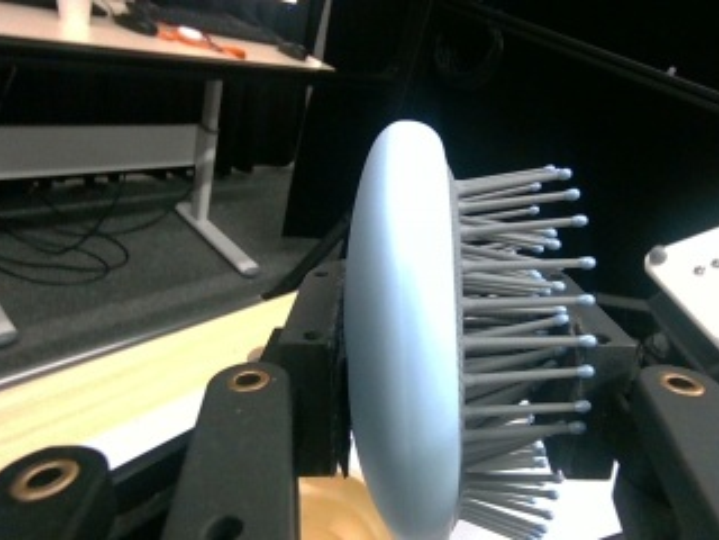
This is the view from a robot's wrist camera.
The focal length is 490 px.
Tell me how far into the scene the surface at [160, 428] sits, measured from the camera. Reply in plain English. -> Close to 1.3 ft.
How far is the surface at [457, 39] from me, looking through this camera? Reply in plain English. -> I'd say 4.6 ft.
Which has the lower depth value, the surface at [583, 374] or the surface at [578, 52]? Reply in plain English. -> The surface at [583, 374] is in front.
the surface at [203, 167] further than 11 ft from cam -> No.
